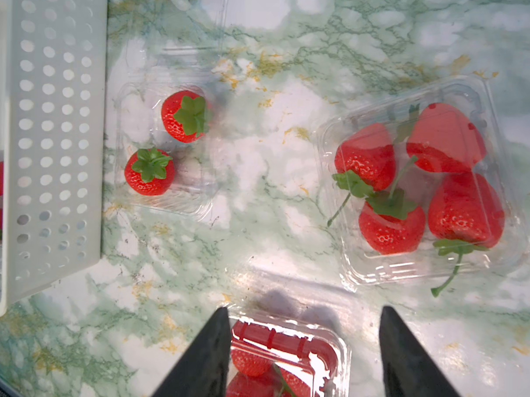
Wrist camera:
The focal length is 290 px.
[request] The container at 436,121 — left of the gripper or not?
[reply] no
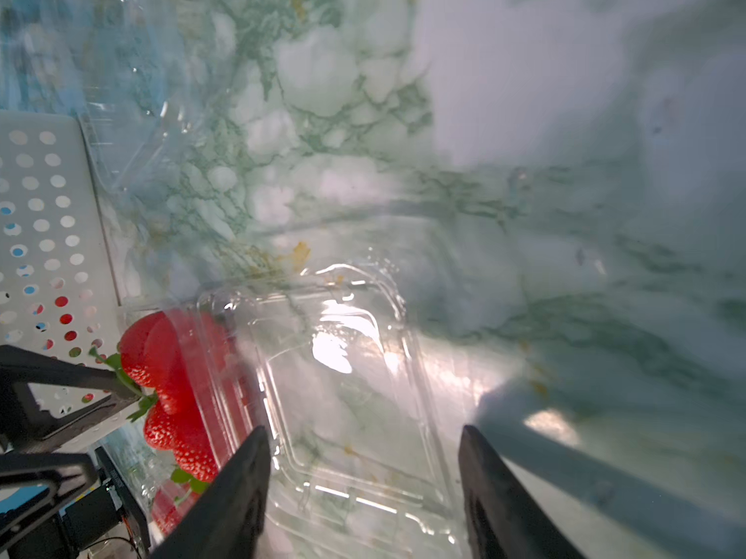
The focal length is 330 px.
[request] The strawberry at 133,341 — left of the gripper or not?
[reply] yes
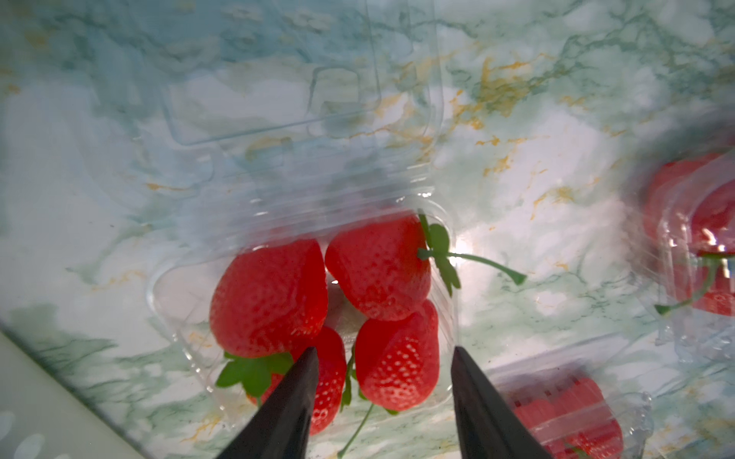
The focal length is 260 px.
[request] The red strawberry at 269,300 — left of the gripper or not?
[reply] yes
